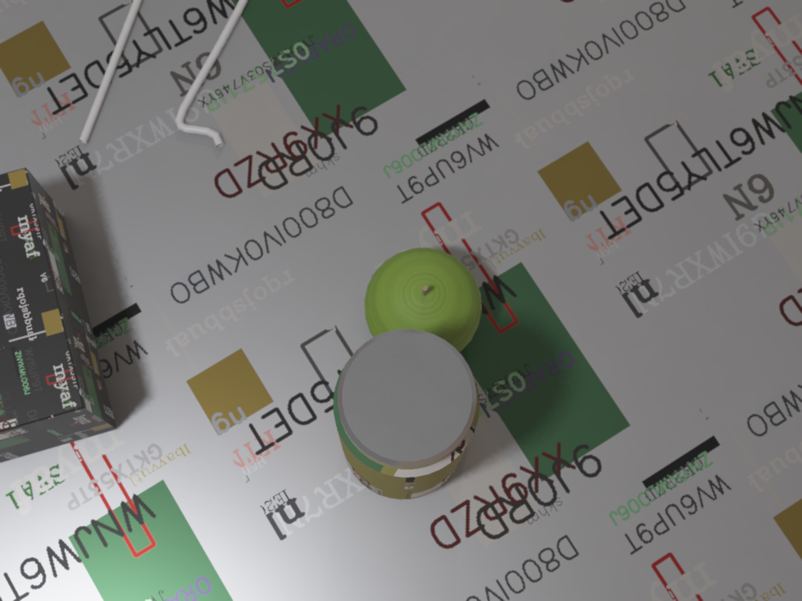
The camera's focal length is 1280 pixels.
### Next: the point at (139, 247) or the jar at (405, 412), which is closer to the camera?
The jar at (405, 412), I think.

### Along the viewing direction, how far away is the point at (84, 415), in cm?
Maybe 60.6 centimeters.

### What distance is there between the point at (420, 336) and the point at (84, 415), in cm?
It comes to 17.9 centimeters.

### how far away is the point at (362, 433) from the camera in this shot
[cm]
Approximately 52.2 centimeters.

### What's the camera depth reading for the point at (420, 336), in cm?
Looks like 53.2 centimeters.

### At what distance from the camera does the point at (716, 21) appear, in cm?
That's 72.0 centimeters.

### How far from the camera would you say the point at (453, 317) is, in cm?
Close to 62.7 centimeters.

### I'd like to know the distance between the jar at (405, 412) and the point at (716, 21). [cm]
It comes to 33.2 centimeters.

